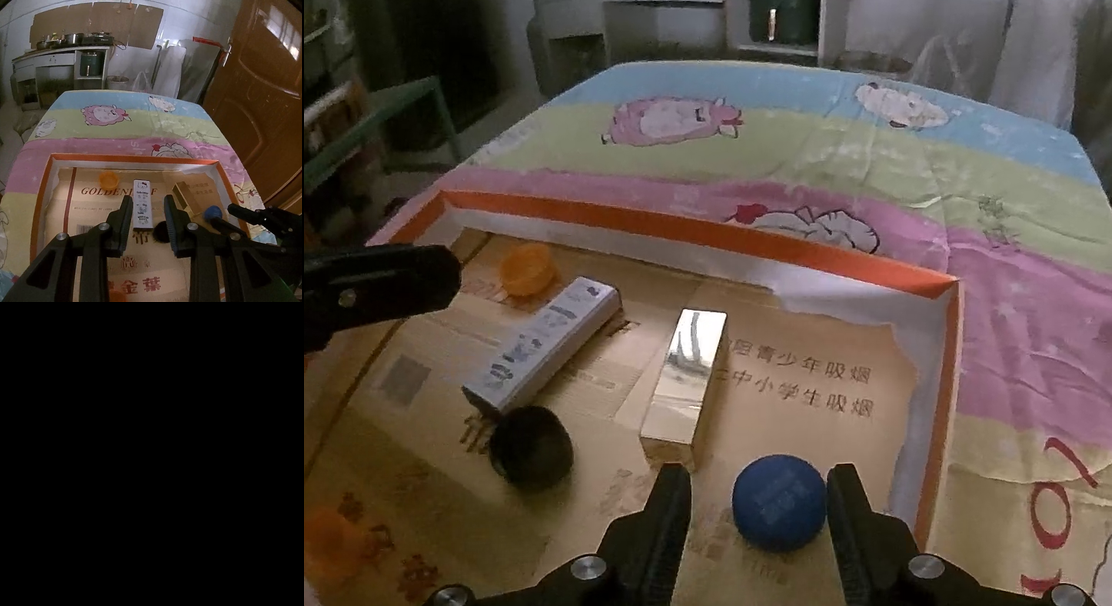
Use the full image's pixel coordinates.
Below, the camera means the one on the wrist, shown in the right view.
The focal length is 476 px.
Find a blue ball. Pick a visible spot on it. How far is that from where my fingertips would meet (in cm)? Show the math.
Where the fingertips would meet: at (766, 484), depth ≈ 12.9 cm
Blue ball: at (777, 505), depth ≈ 13.4 cm
Forward = object depth - fingertip depth = 13.4 - 12.9 = 0.5 cm
Right of the fingertips ≈ 0.3 cm
Down from the fingertips ≈ 0.7 cm
Straight-line distance = √(forward² + right² + down²) = √(0.5² + 0.3² + 0.7²) = 0.9 cm
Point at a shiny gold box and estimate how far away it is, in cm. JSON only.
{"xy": [687, 381], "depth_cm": 15.8}
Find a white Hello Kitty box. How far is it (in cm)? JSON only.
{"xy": [548, 343], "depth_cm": 17.8}
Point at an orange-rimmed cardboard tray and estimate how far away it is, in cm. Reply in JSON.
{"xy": [694, 239], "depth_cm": 20.5}
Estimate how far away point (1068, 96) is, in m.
0.908
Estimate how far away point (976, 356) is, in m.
0.193
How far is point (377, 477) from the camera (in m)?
0.150
